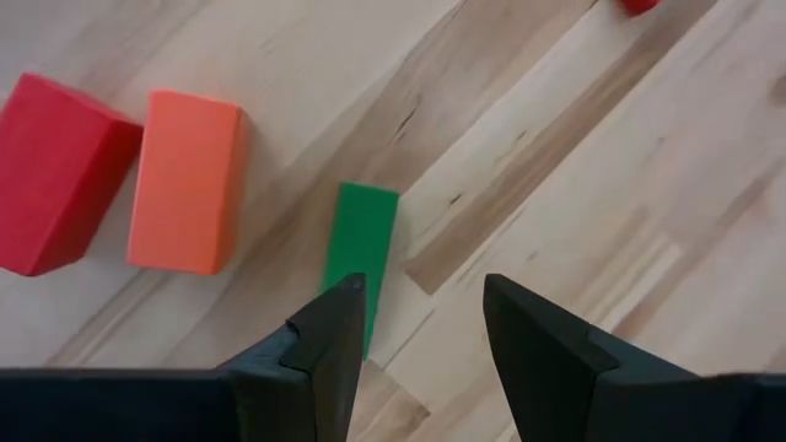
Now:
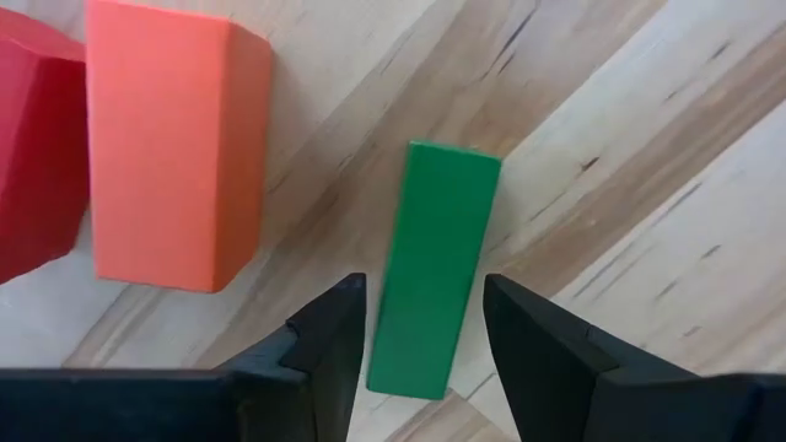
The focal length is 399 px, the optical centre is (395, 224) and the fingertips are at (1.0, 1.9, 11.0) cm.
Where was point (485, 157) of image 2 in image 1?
[391, 193]
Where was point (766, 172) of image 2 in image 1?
[556, 206]
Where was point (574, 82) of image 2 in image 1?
[441, 150]
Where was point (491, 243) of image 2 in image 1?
[395, 251]
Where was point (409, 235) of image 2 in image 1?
[341, 242]
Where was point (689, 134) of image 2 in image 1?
[510, 183]
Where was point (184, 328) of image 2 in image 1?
[172, 315]
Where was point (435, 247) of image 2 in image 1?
[358, 251]
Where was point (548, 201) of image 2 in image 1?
[430, 224]
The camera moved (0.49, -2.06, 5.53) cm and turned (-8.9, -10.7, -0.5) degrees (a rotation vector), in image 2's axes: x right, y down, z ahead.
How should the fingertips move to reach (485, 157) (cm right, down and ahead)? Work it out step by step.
Same point in image 1: (391, 193)
Lens distortion: small
With the camera's turn undone = (391, 193) rotated by (8.9, 10.7, 0.5) degrees = (468, 128)
Shift in y = 128 - 157 = -29 px
Pixels from centre = 128 - 224 = -96 px
Depth = (focal length * move down - pixels from centre * move ahead) / shift = (399 * (-2.06) - (-96) * 5.53) / (-29) = (-821.94 - (-530.88)) / (-29) = -291.06 / (-29) = 10.0 cm
Right of the camera = (x - centre x) * depth / focal length = (485 - 395) * 10.0 / 399 = 2.3 cm
Down from the camera = (y - centre y) * depth / focal length = (157 - 224) * 10.0 / 399 = -1.7 cm
Offset = (right, down, depth) - fingertips = (2.3, -1.7, 10.0) - (1.0, 1.9, 11.0) = (1.3, -3.6, -1.0) cm
Between the fingers? no
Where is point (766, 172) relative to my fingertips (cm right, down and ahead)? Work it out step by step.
Same point in image 1: (556, 206)
Lens distortion: small
With the camera's turn undone = (556, 206) rotated by (8.9, 10.7, 0.5) degrees = (656, 140)
Shift in x = 656 - 766 = -110 px
Pixels from centre = 656 - 395 = 261 px
Depth = (focal length * move right - pixels from centre * move ahead) / shift = (399 * 0.49 - 261 * 5.53) / (-110) = (195.51 - 1443.33) / (-110) = -1247.82 / (-110) = 11.3 cm
Right of the camera ≈ 10.7 cm
Down from the camera ≈ -1.5 cm
Offset = (right, down, depth) - fingertips = (10.7, -1.5, 11.3) - (1.0, 1.9, 11.0) = (9.7, -3.4, 0.3) cm
Between the fingers? no
